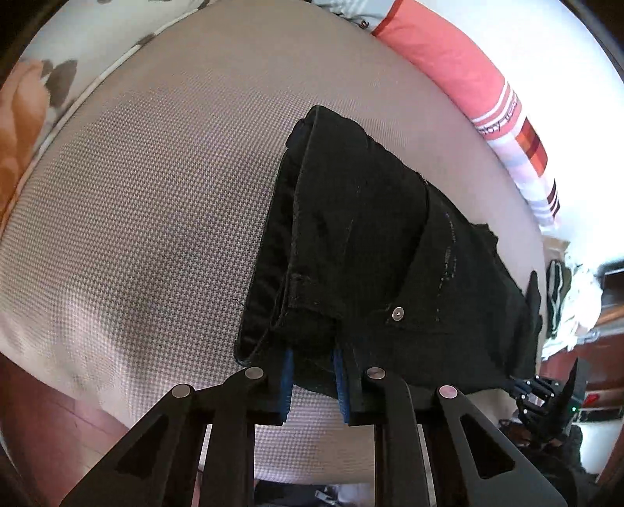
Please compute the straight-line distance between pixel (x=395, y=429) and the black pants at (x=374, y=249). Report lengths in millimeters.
144 millimeters.
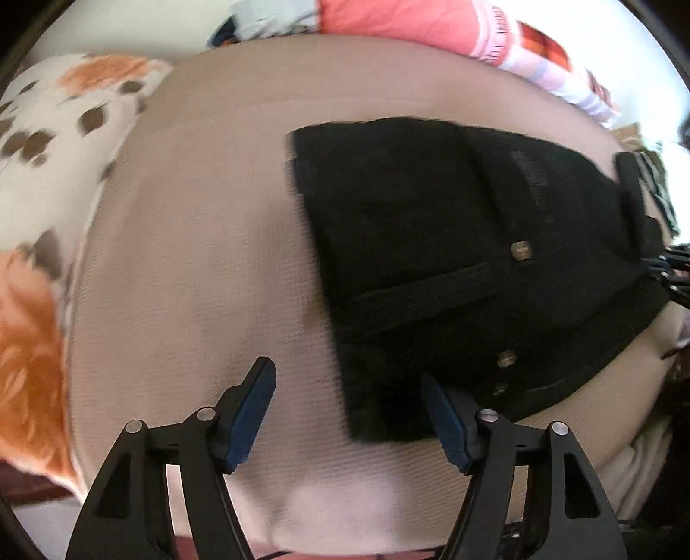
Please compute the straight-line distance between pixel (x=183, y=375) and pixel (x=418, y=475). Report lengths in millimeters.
168 millimeters.
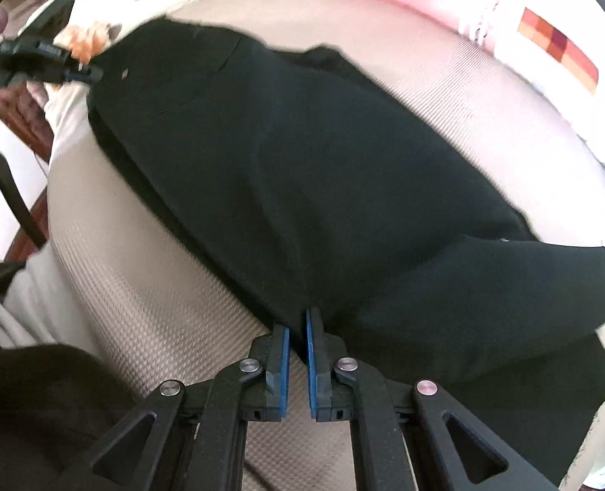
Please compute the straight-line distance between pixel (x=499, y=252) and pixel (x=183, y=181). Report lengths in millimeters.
195 millimeters.
